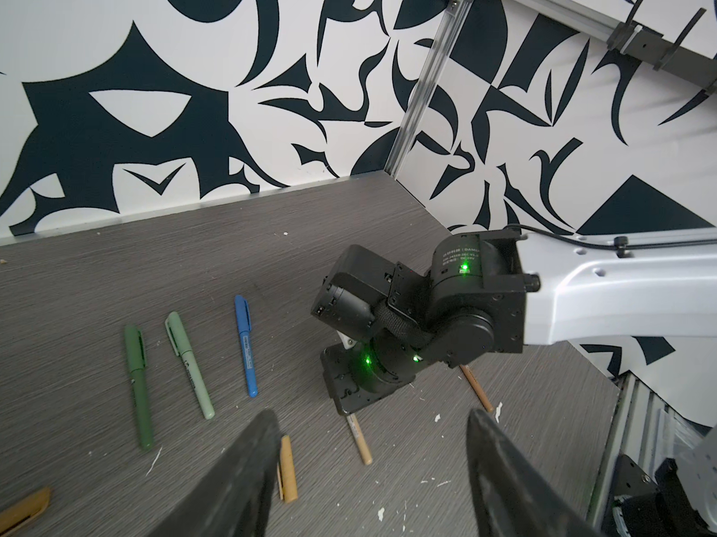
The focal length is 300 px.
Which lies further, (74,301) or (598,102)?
(598,102)

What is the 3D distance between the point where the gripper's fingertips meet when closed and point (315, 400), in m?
0.327

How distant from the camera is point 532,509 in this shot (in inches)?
2.41

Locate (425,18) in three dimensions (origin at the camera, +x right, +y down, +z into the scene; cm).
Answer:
(14.6, -50.9, 62.7)

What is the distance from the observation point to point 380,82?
670 mm

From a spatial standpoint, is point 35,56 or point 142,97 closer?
point 35,56

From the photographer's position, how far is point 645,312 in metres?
0.181

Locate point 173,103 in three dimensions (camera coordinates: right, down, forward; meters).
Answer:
(-0.275, -0.231, 0.448)

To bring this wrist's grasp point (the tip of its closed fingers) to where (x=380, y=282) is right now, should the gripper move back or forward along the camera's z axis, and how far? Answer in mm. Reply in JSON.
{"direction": "forward", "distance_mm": 142}

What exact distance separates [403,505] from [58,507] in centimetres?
32.6

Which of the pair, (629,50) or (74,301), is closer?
(74,301)

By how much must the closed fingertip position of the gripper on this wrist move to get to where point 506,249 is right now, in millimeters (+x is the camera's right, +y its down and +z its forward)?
(107, -60, 123)

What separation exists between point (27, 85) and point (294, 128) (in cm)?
36.7

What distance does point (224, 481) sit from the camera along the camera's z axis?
0.070m

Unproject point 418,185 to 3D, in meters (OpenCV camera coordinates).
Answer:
(0.178, -0.231, 0.867)

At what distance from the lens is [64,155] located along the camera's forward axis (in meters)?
0.411

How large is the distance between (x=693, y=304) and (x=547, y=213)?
1.765ft

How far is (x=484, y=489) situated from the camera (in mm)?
84

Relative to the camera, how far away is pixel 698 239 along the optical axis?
172mm

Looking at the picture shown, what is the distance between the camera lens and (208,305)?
1.428ft

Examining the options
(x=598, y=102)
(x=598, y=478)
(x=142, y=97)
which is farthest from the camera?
(x=598, y=102)

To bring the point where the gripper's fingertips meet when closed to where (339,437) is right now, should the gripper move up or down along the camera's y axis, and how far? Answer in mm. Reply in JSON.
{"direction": "down", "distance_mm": 147}

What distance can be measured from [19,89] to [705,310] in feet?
2.142

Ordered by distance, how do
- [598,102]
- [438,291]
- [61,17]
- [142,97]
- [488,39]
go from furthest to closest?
[488,39] → [598,102] → [142,97] → [61,17] → [438,291]

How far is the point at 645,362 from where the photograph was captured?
1.967 ft

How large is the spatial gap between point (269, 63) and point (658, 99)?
25.69 inches

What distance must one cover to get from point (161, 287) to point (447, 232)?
60.6 cm
